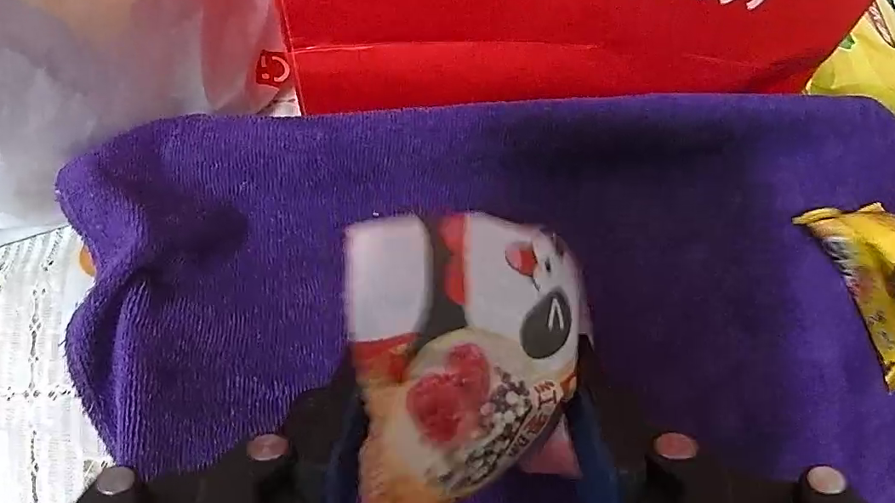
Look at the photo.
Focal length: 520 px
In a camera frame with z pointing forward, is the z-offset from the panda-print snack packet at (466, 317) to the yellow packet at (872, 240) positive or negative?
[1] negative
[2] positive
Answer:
[2] positive
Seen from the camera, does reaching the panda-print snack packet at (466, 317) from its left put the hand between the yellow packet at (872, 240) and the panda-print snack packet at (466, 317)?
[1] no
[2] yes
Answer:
[1] no
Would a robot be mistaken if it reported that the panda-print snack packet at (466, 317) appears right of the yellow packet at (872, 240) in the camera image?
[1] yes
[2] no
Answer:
[1] yes
